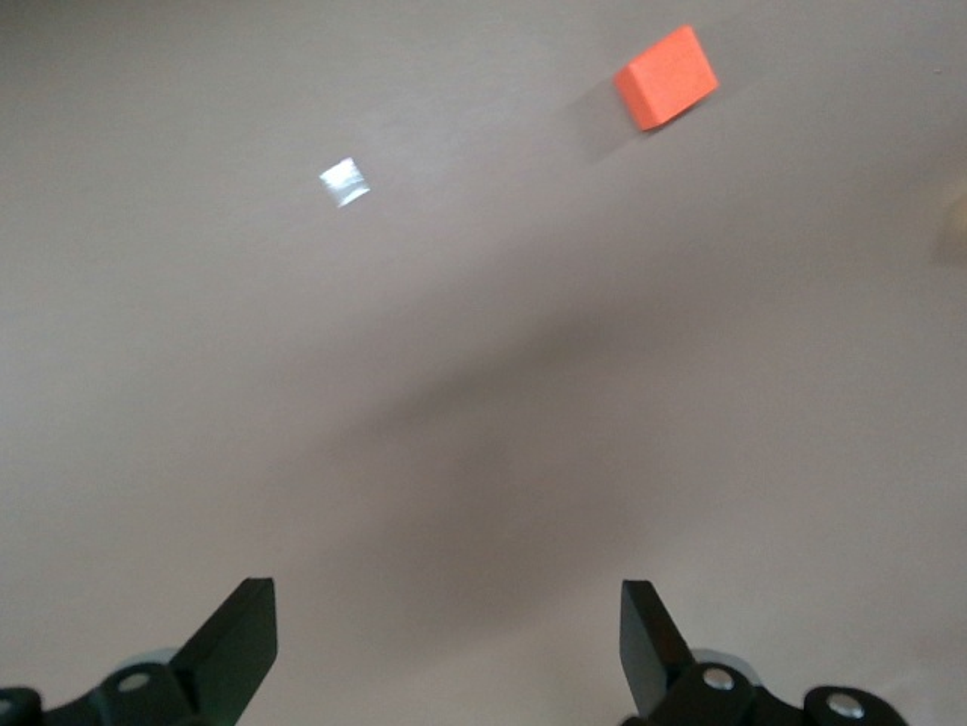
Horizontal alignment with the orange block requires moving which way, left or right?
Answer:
Should be right.
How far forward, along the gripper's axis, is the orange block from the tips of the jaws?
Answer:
28.6 cm in the pointing direction.
